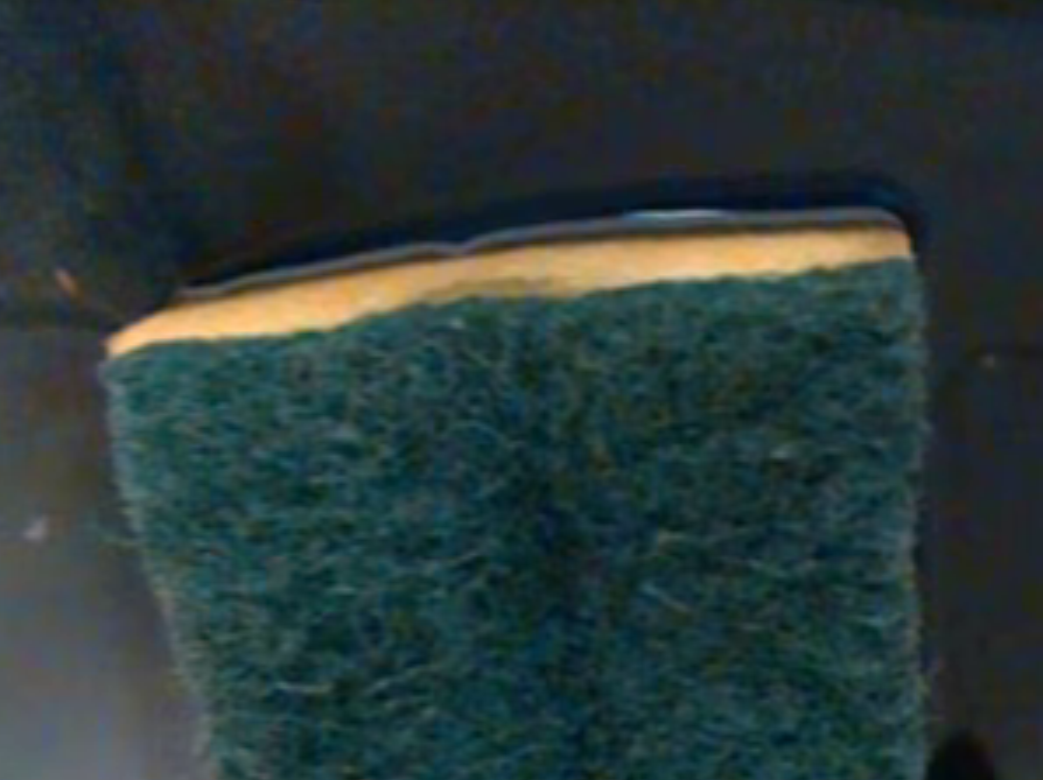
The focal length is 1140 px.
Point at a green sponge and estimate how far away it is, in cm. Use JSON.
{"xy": [523, 519], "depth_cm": 7.2}
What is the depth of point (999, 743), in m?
0.106
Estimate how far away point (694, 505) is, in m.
0.072
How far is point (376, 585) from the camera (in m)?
0.072
